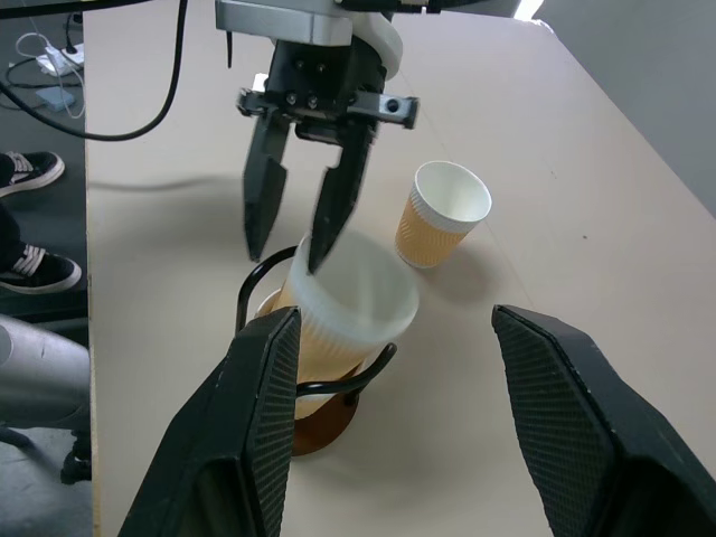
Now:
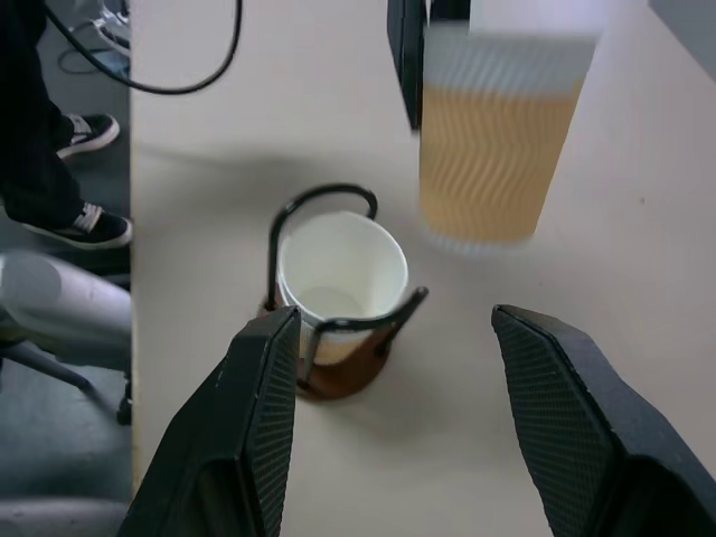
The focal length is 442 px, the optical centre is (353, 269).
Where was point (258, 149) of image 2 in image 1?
[221, 204]
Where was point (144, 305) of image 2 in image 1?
[109, 369]
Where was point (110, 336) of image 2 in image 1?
[62, 395]
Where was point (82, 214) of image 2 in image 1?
[22, 257]
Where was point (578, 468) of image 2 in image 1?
on the gripper
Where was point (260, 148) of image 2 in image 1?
[222, 203]
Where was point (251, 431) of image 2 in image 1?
on the gripper
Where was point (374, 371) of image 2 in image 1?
[343, 423]
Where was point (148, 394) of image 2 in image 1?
[115, 462]
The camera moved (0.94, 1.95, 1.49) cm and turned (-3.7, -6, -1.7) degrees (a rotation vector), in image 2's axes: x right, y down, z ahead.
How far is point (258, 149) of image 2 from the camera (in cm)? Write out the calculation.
In image 1: (221, 204)
Lens distortion: small
Corrected for the turn = (221, 204) rotated by (3.7, 6, 1.7) degrees = (271, 173)
Disparity in y = 173 - 149 = 24 px
Pixels from centre = 173 - 269 = -96 px
Depth = (focal length * move down - pixels from centre * move ahead) / disparity = (442 * 1.95 - (-96) * 1.49) / 24 = (861.9 - (-143.04)) / 24 = 1004.94 / 24 = 41.9 cm
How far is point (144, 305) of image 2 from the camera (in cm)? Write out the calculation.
In image 1: (109, 369)
Lens distortion: small
Corrected for the turn = (109, 369) rotated by (3.7, 6, 1.7) degrees = (166, 329)
Disparity in y = 329 - 305 = 24 px
Pixels from centre = 329 - 269 = 60 px
Depth = (focal length * move down - pixels from centre * move ahead) / disparity = (442 * 1.95 - 60 * 1.49) / 24 = (861.9 - 89.4) / 24 = 772.5 / 24 = 32.2 cm
